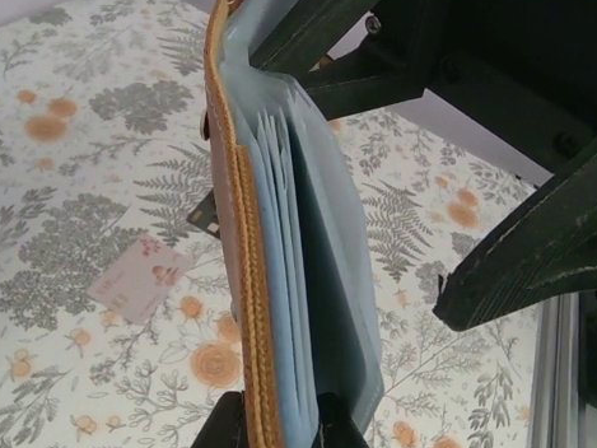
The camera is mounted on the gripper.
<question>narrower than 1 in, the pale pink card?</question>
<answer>No</answer>
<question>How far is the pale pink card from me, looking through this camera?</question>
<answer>Approximately 18.1 in</answer>
